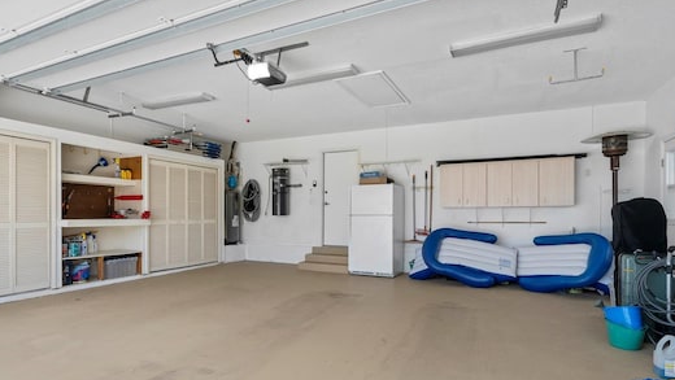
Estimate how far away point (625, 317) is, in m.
3.023
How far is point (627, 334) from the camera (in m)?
3.006
